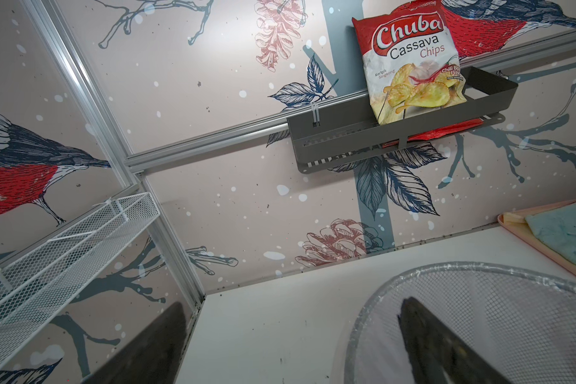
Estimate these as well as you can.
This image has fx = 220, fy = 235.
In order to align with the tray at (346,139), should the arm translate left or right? From what I can see, right.
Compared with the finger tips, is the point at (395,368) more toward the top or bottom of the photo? The point at (395,368) is closer to the bottom edge than the finger tips.
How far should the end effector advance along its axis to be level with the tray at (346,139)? 315 millimetres in the pointing direction.
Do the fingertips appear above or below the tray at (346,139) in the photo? The fingertips appear below the tray at (346,139) in the photo.
